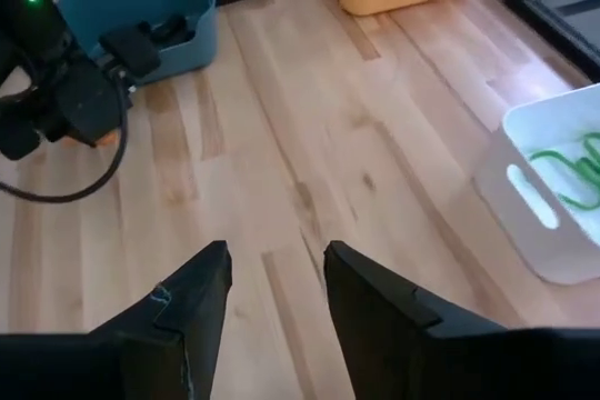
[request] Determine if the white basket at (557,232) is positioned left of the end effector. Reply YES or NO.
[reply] NO
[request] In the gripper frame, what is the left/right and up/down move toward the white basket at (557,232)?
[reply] Right 215 mm / down 61 mm
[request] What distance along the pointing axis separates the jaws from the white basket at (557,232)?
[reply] Around 141 mm
